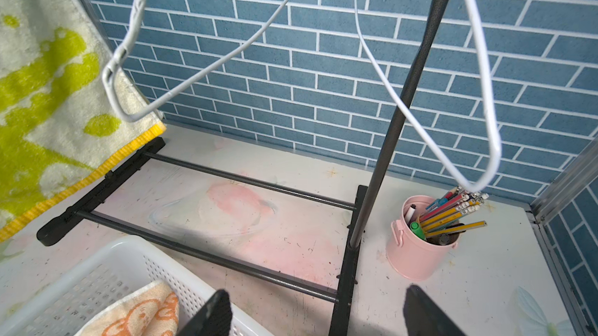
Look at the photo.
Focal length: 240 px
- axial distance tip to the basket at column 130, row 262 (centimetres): 19.8
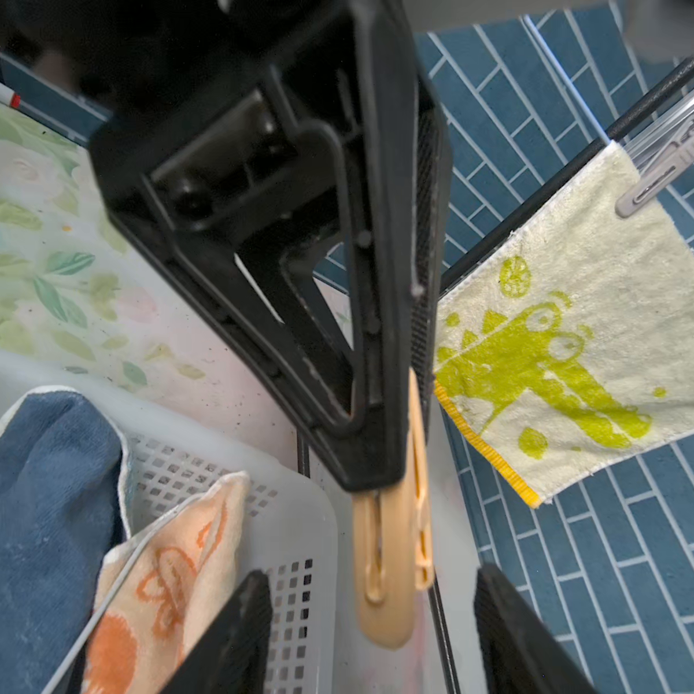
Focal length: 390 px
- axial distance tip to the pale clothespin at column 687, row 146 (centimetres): 22.8
